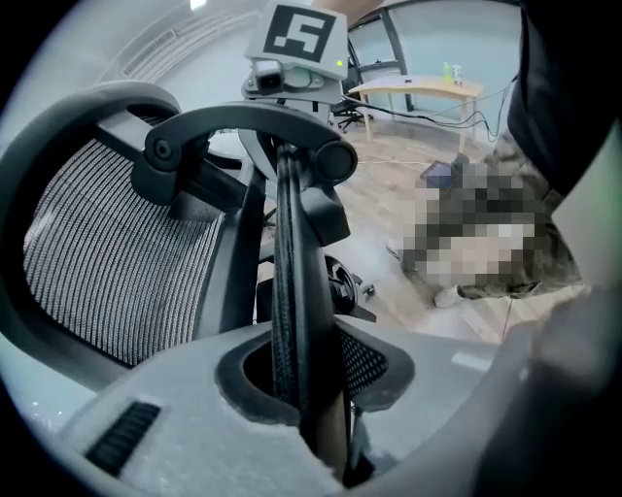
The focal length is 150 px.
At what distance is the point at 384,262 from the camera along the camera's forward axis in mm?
1016

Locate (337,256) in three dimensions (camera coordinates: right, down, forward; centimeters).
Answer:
(21.4, 9.8, 119.9)

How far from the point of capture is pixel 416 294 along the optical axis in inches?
32.33

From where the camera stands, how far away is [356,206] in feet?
4.509

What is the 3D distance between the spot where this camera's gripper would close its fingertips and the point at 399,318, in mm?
978

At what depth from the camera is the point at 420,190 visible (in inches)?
44.93

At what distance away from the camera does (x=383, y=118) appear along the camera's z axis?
1994 mm

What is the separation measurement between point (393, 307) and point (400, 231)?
1.923ft

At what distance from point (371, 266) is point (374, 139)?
1938 millimetres

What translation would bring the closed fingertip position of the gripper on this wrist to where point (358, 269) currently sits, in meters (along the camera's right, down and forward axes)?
(0.343, 0.133, 0.969)

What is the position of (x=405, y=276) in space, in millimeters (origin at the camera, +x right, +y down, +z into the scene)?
(649, 217, 905)

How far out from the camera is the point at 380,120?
2002 mm

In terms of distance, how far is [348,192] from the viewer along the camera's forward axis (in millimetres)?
1502

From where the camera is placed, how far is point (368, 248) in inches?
44.10

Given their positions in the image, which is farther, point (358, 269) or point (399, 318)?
point (358, 269)

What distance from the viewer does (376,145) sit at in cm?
170.4

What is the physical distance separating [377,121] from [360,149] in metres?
1.007

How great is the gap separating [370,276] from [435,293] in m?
0.462

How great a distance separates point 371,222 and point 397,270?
46.9 cm

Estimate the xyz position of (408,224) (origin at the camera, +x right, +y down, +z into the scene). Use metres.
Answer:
(0.782, -0.163, 1.059)

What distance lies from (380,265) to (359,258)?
0.567 ft
